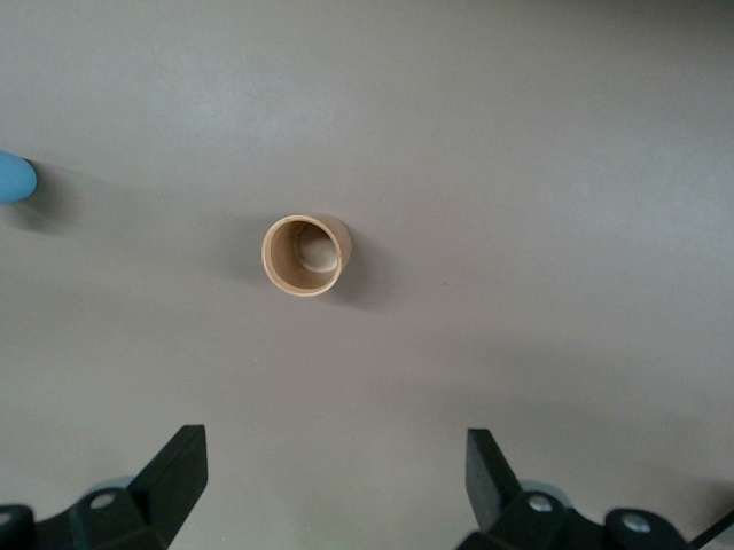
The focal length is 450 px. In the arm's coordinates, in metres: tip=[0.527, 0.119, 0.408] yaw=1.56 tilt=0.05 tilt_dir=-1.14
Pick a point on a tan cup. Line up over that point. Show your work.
Tan cup: at (306, 249)
Going straight down, the gripper lands at: (373, 279)
Offset right in the image ≈ -0.082 m
Offset up in the image ≈ 0.040 m
Image right, in the arm's axes = (cos(yaw), sin(yaw)) = (cos(1.56), sin(1.56)) = (0.011, 1.000)
Image up, in the arm's axes = (-sin(yaw), cos(yaw)) = (-1.000, 0.011)
Move = offset right × image right + offset up × image up = -0.082 × (0.011, 1.000) + 0.040 × (-1.000, 0.011) = (-0.041, -0.082) m
Goal = tip + move = (0.527, 0.119) + (-0.041, -0.082) = (0.486, 0.037) m
Distance to move = √((-0.041)² + (-0.082)²) = 0.092 m
Lined up before the move (within 0.02 m)? 0.092 ≥ 0.02, so no
